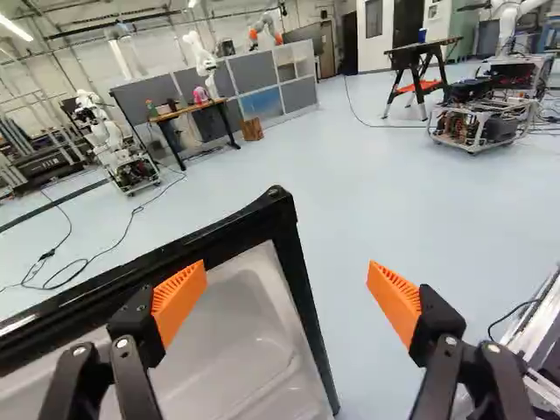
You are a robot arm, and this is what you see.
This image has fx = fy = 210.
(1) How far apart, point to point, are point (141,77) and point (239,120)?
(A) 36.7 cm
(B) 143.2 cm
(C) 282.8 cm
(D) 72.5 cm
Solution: (B) 143.2 cm
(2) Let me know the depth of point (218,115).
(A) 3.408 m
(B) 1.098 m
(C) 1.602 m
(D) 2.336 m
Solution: (A) 3.408 m
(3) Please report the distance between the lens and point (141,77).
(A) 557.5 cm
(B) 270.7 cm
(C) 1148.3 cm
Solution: (B) 270.7 cm
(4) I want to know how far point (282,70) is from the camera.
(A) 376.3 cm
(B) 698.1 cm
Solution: (A) 376.3 cm
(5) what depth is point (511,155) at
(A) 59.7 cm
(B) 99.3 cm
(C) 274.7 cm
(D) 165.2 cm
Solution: (D) 165.2 cm
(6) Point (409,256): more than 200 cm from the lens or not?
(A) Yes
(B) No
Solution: (B) No
